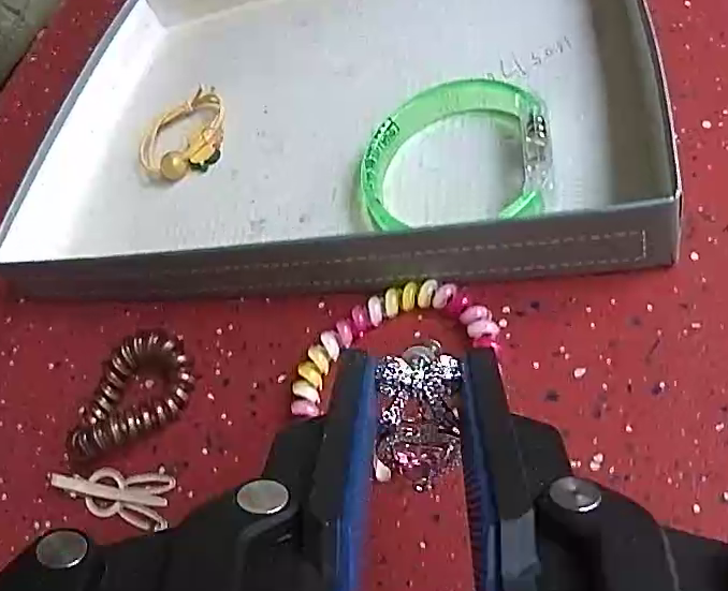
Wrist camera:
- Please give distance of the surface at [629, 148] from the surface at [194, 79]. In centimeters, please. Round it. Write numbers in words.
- twenty-four centimetres
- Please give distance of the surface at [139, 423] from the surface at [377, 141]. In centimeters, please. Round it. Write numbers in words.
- fourteen centimetres
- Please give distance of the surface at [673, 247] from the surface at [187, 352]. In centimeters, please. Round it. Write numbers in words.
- eighteen centimetres
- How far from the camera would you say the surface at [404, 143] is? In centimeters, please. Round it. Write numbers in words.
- twenty-six centimetres
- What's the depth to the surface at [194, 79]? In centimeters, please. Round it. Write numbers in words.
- thirty-four centimetres
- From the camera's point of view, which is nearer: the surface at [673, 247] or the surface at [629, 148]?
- the surface at [673, 247]
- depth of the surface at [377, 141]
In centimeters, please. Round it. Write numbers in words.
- twenty-five centimetres
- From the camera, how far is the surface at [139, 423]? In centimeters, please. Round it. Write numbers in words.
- twenty-three centimetres
